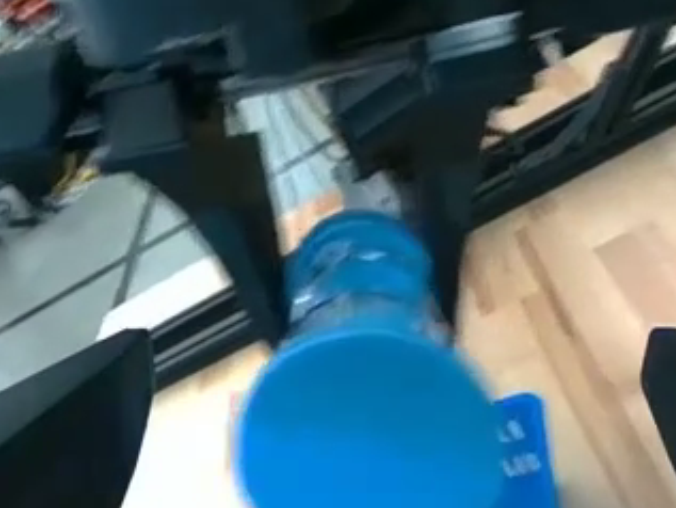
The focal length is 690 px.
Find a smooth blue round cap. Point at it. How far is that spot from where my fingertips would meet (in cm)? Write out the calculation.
Where the fingertips would meet: pixel (403, 355), depth ≈ 11.0 cm
Smooth blue round cap: pixel (367, 421), depth ≈ 10.7 cm
Forward = object depth - fingertip depth = 10.7 - 11.0 = -0.3 cm
Right of the fingertips ≈ -0.6 cm
Down from the fingertips ≈ 1.0 cm
Distance = sqrt(forward^2 + right^2 + down^2) = sqrt((-0.3)^2 + (-0.6)^2 + 1.0^2) = 1.2 cm
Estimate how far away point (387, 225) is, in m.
0.193
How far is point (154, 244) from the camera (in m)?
3.067
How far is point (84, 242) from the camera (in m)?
3.457
